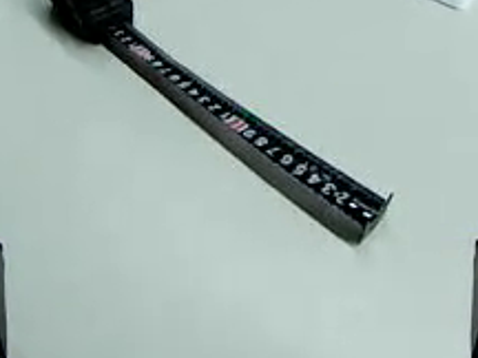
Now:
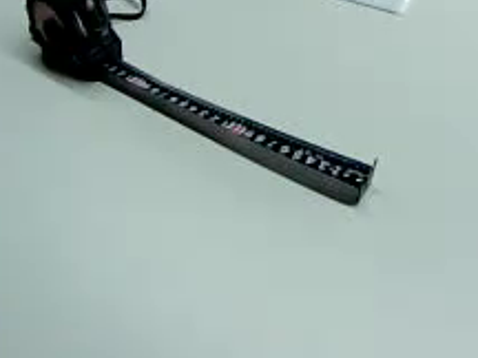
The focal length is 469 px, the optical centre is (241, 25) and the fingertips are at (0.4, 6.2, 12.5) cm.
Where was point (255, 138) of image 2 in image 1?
[255, 140]
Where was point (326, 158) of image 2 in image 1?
[333, 179]
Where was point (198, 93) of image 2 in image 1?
[202, 74]
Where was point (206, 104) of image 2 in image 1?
[209, 89]
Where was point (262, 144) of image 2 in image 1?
[261, 149]
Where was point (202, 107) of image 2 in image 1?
[204, 91]
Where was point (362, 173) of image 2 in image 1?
[371, 207]
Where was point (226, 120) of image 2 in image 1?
[227, 112]
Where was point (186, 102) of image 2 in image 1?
[188, 83]
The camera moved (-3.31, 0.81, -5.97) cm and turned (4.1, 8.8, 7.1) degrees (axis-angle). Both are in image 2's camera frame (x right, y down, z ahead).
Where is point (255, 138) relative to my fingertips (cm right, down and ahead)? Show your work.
Match in image 1: (255, 140)
Lens distortion: small
With the camera's turn undone = (255, 140) rotated by (-4.1, -8.8, -7.1) degrees = (199, 179)
Shift in x = 199 − 255 = -56 px
Pixels from centre = 199 − 241 = -42 px
Depth = (focal length × move right − pixels from centre × move ahead) ÷ shift = (469 × (-3.31) − (-42) × (-5.97)) ÷ (-56) = (-1552.39 − 250.74) ÷ (-56) = -1803.13 ÷ (-56) = 32.2 cm
Right of the camera ≈ 1.0 cm
Down from the camera ≈ 7.9 cm
From the fingertips = (right, down, depth) − fingertips = (1.0, 7.9, 32.2) − (0.4, 6.2, 12.5) = (0.6, 1.7, 19.7) cm
Between the fingers? no
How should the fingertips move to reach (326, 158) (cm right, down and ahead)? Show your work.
Match in image 1: (333, 179)
Lens distortion: small
With the camera's turn undone = (333, 179) rotated by (-4.1, -8.8, -7.1) degrees = (282, 205)
Shift in y = 205 − 158 = 47 px
Pixels from centre = 205 − 25 = 180 px
Depth = (focal length × move down − pixels from centre × move ahead) ÷ shift = (469 × 0.81 − 180 × (-5.97)) ÷ 47 = (379.89 − (-1074.6)) ÷ 47 = 1454.49 ÷ 47 = 30.9 cm
Right of the camera ≈ 5.8 cm
Down from the camera ≈ 9.2 cm
From the fingertips = (right, down, depth) − fingertips = (5.8, 9.2, 30.9) − (0.4, 6.2, 12.5) = (5.4, 3.0, 18.4) cm
Between the fingers? no
